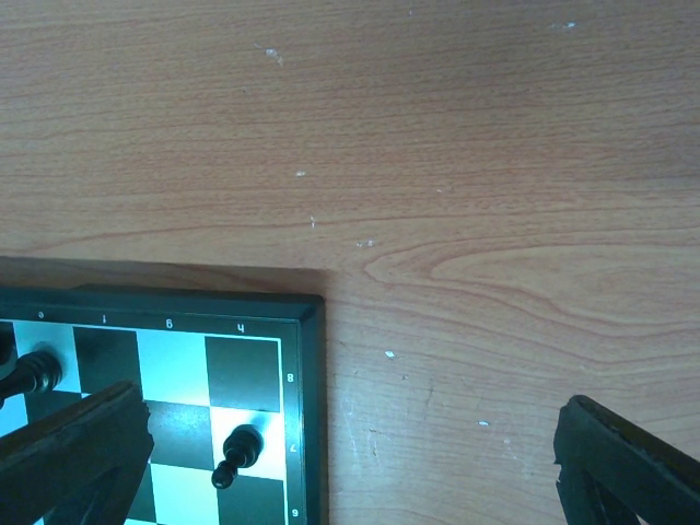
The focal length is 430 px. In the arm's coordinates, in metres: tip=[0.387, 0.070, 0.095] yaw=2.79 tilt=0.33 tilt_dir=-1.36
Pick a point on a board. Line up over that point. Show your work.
Board: pixel (217, 361)
Spot straight below the gripper: (392, 310)
Error right in the image ≈ -0.070 m
Error up in the image ≈ -0.021 m
Image right, in the arm's axes = (cos(yaw), sin(yaw)) = (cos(2.79), sin(2.79)) = (-0.939, 0.344)
Image up, in the arm's axes = (-sin(yaw), cos(yaw)) = (-0.344, -0.939)
Move = error right * image right + error up * image up = -0.070 * (-0.939, 0.344) + (-0.021) * (-0.344, -0.939) = (0.073, -0.004) m
Target = tip + move = (0.387, 0.070) + (0.073, -0.004) = (0.460, 0.066) m
Length of the move = sqrt(0.073^2 + (-0.004)^2) = 0.073 m
Lined up to begin with (within 0.02 m)? 0.073 >= 0.02, so no
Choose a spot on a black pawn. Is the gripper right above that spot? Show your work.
Black pawn: pixel (244, 443)
Spot straight below the gripper: (392, 310)
Error right in the image ≈ -0.058 m
Error up in the image ≈ -0.054 m
Image right, in the arm's axes = (cos(yaw), sin(yaw)) = (cos(2.79), sin(2.79)) = (-0.939, 0.344)
Image up, in the arm's axes = (-sin(yaw), cos(yaw)) = (-0.344, -0.939)
Move = error right * image right + error up * image up = -0.058 * (-0.939, 0.344) + (-0.054) * (-0.344, -0.939) = (0.073, 0.031) m
Target = tip + move = (0.387, 0.070) + (0.073, 0.031) = (0.460, 0.101) m
Length of the move = sqrt(0.073^2 + 0.031^2) = 0.079 m
Lined up (within 0.02 m)? 0.079 >= 0.02, so no
